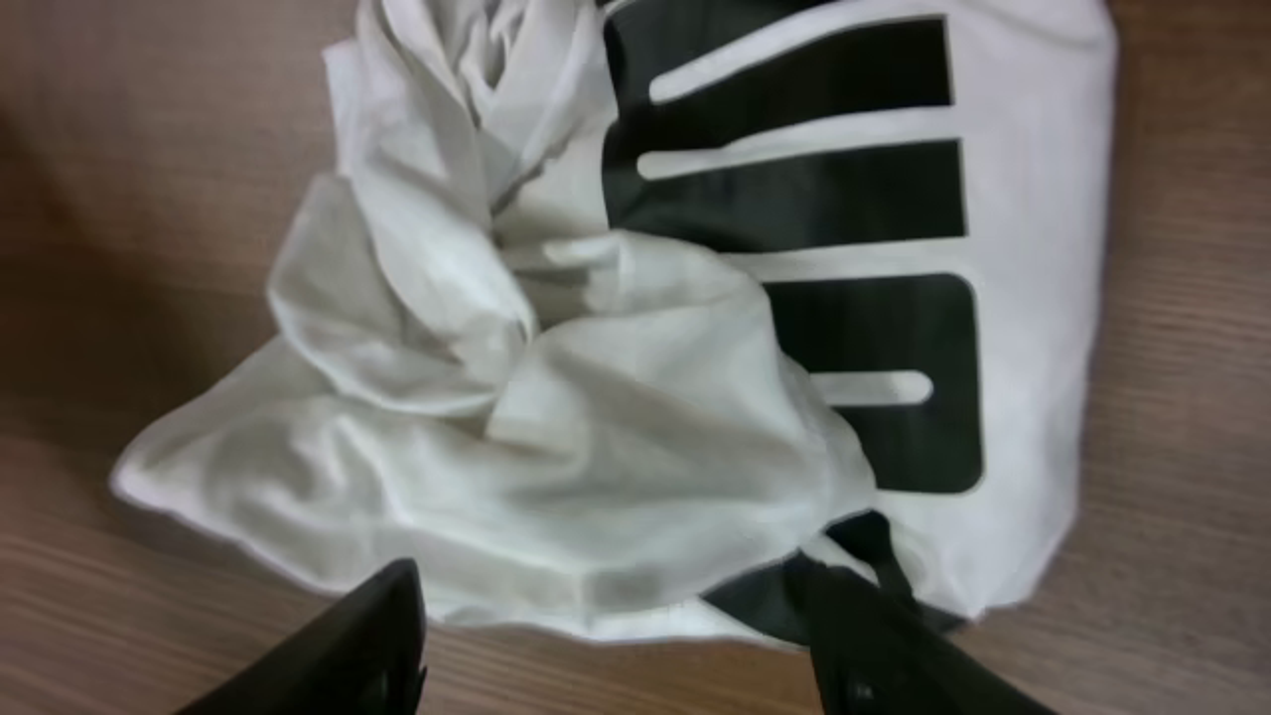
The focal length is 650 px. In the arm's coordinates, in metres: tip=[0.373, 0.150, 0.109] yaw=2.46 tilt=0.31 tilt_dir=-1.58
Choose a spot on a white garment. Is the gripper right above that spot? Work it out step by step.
White garment: at (457, 269)
Spot straight below the gripper: (674, 469)
Offset right in the image: about -0.062 m
Offset up in the image: about 0.043 m
Image right, in the arm's axes = (cos(yaw), sin(yaw)) = (cos(2.46), sin(2.46)) = (-0.777, 0.630)
Image up, in the arm's axes = (-sin(yaw), cos(yaw)) = (-0.630, -0.777)
Move = offset right * image right + offset up * image up = -0.062 * (-0.777, 0.630) + 0.043 * (-0.630, -0.777) = (0.021, -0.072) m
Target = tip + move = (0.373, 0.150) + (0.021, -0.072) = (0.394, 0.078) m
Length of the move = sqrt(0.021^2 + (-0.072)^2) = 0.075 m
Lined up (within 0.02 m)? 0.075 >= 0.02, so no
